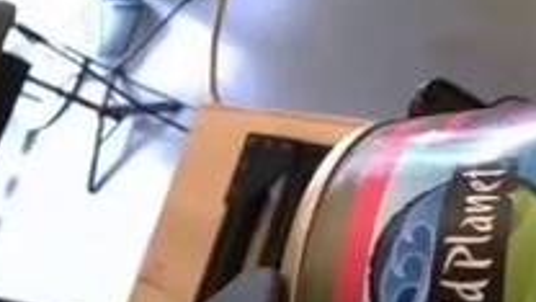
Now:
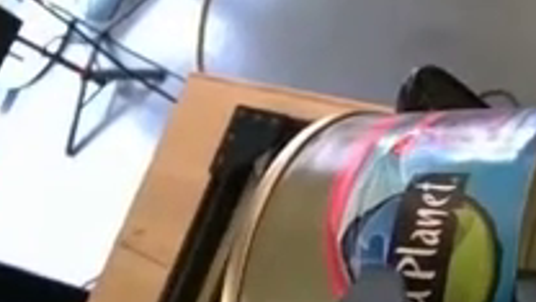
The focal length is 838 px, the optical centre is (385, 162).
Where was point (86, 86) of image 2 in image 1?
[103, 122]
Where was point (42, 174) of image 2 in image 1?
[66, 212]
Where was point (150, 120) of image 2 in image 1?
[168, 152]
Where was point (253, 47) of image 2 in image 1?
[265, 73]
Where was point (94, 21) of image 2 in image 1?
[106, 59]
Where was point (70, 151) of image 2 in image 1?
[92, 187]
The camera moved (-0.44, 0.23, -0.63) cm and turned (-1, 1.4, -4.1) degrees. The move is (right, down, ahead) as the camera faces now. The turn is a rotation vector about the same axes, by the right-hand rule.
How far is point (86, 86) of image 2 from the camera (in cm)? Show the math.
In image 1: (103, 122)
Lens distortion: small
With the camera's turn undone = (103, 122) rotated by (1, -1.4, 4.1) degrees = (84, 86)
Disparity in x = 84 - 86 = -2 px, too small to triangulate
Depth ~ 218.1 cm
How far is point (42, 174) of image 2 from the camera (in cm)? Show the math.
In image 1: (66, 212)
Lens distortion: small
With the camera's turn undone = (66, 212) rotated by (1, -1.4, 4.1) degrees = (40, 174)
Disparity in x = 40 - 42 = -2 px, too small to triangulate
Depth ~ 213.3 cm
